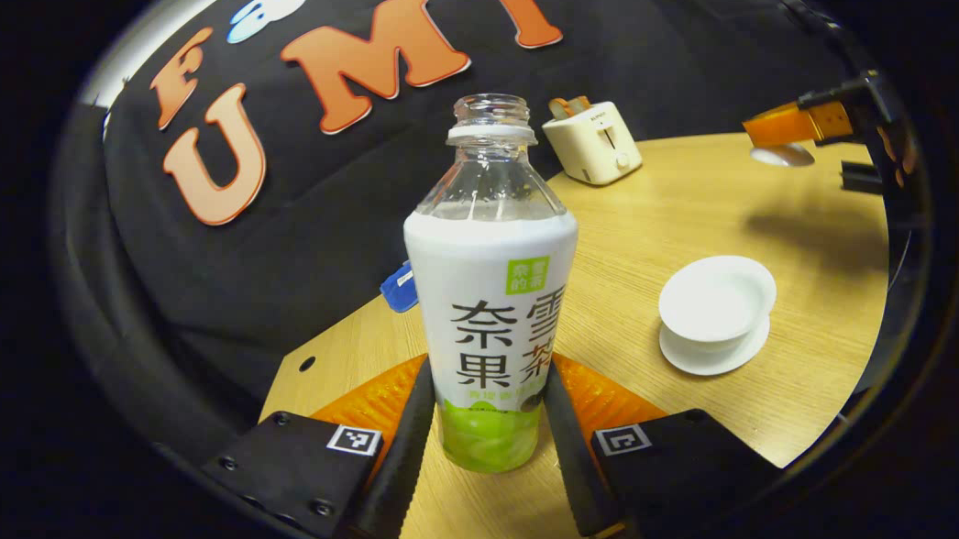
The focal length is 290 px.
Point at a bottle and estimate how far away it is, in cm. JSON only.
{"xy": [491, 230], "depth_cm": 7.6}
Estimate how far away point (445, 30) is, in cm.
52.2
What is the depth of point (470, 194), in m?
0.085
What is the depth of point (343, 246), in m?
0.635
